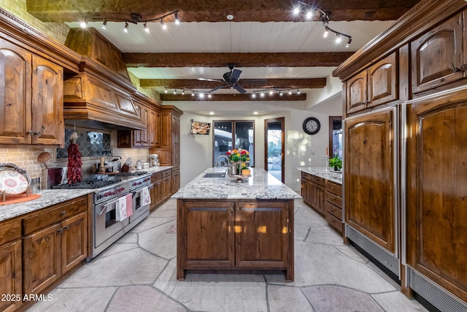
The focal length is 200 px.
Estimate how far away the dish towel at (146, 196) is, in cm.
360.6
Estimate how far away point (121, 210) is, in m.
2.85
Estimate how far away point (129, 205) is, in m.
3.04
